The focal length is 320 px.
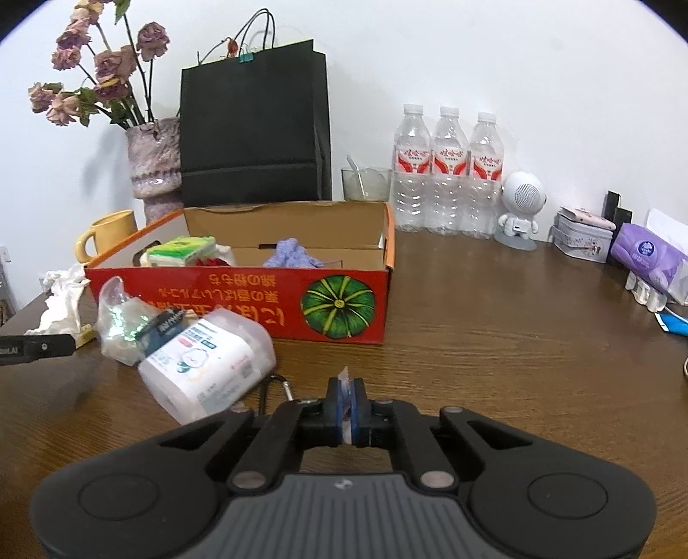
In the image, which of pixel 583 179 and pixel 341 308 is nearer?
pixel 341 308

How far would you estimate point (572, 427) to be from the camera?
18.0cm

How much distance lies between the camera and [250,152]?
45.3cm

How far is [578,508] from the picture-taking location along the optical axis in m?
0.038

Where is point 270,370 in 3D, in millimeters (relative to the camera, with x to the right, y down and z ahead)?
(-55, 45, 229)

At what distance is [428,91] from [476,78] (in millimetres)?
96

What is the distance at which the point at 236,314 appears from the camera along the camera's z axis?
23.2 cm

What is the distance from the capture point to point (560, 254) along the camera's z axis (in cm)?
48.3

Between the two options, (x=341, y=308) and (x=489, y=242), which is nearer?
(x=341, y=308)

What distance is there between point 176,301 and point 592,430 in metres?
0.370

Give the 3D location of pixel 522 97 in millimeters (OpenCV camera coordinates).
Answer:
(320, -384, 417)

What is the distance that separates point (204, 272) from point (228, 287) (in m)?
0.025

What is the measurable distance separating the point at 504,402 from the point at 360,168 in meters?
0.480

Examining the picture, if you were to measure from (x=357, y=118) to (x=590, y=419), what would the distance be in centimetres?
55.9

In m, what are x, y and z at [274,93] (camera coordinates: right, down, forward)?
(-0.108, -0.330, 0.398)

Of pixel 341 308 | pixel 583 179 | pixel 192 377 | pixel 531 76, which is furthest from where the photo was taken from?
pixel 583 179

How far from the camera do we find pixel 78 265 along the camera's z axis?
425 mm

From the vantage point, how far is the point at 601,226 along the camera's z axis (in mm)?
436

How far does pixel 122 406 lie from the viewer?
0.657ft

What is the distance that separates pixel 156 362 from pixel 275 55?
0.461 meters

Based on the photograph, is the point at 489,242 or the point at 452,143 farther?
the point at 489,242

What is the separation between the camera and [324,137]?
0.470m

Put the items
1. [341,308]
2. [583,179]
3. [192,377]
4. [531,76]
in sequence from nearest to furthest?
[192,377] → [341,308] → [531,76] → [583,179]
